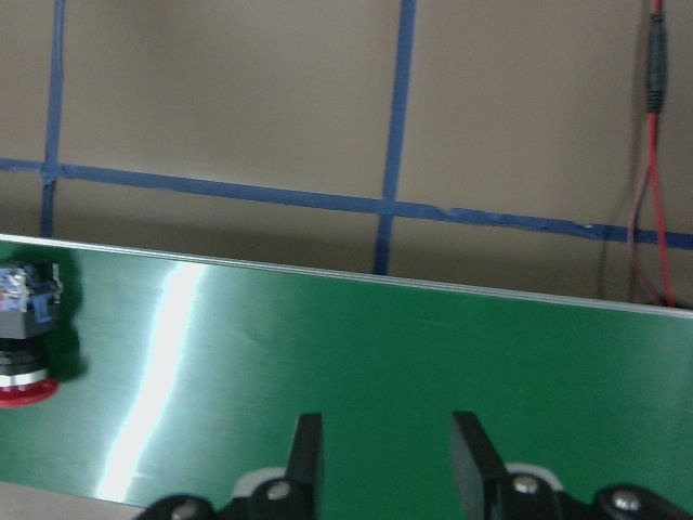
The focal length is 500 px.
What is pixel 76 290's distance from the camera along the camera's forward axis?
29.4cm

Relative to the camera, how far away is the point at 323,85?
338mm

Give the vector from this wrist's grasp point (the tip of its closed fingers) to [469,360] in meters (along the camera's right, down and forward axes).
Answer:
(0.054, -0.003, 0.113)

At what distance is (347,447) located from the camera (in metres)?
0.284

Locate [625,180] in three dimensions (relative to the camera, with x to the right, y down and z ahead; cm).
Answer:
(17.7, -5.1, 32.3)

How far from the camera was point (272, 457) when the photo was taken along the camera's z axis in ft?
0.948

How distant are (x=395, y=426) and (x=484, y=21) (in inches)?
10.11

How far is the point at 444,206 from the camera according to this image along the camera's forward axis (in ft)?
1.103

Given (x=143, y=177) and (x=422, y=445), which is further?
(x=143, y=177)

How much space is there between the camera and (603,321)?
26.3 cm

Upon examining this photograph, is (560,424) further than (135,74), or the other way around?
(135,74)

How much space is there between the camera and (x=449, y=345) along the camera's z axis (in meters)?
0.273

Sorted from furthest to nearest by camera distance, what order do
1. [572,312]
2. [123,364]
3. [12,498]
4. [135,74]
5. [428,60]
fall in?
[12,498], [135,74], [428,60], [123,364], [572,312]

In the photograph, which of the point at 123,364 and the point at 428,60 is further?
the point at 428,60

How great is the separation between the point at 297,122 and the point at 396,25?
3.57 inches

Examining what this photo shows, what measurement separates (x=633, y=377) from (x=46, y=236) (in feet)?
1.295

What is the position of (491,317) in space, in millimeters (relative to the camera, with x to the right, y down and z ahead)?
(76, 31, 269)

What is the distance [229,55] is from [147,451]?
0.259 m

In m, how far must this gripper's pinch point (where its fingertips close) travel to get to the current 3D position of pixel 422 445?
0.131

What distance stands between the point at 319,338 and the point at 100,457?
0.153 meters

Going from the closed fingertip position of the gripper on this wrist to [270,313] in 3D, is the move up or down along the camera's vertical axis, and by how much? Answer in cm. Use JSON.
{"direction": "up", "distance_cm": 2.8}

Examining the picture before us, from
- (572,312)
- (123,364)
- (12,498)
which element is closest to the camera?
(572,312)

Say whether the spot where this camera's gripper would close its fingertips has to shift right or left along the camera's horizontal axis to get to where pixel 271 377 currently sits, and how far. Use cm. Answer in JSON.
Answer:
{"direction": "left", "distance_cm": 5.6}

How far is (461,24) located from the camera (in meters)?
0.325

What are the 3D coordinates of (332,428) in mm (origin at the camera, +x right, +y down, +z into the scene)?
(-9, 95, 284)

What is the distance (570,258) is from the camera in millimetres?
330

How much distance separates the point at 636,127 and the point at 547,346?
6.29 inches
